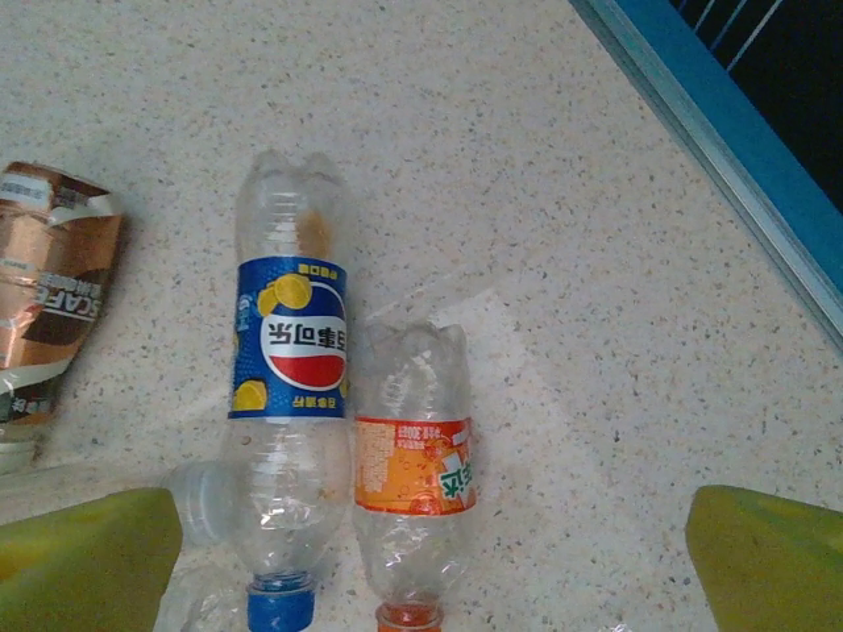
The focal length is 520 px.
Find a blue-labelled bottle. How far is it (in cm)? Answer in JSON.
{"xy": [290, 395], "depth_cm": 23.5}
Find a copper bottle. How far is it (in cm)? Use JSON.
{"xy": [46, 310], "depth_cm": 26.8}
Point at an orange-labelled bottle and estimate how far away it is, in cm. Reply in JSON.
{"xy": [412, 487], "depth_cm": 22.5}
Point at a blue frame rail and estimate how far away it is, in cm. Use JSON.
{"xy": [711, 145], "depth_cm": 31.7}
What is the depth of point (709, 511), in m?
0.087
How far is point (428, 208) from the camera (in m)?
0.314
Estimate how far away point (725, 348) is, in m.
0.282
